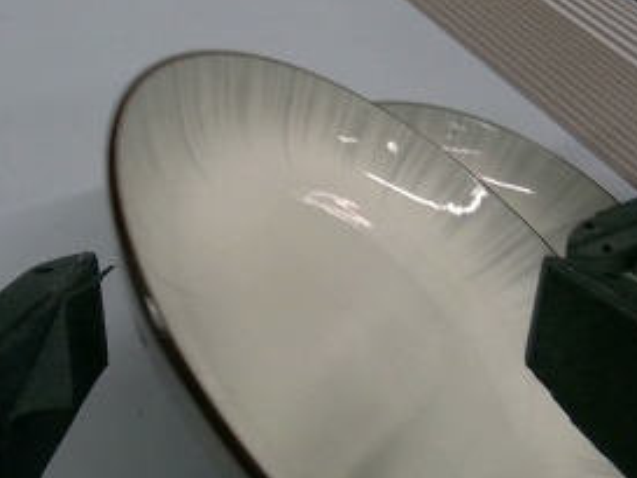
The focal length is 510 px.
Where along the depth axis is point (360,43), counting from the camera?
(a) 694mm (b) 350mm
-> b
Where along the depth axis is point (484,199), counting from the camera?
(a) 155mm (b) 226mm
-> b
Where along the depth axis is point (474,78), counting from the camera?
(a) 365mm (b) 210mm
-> a
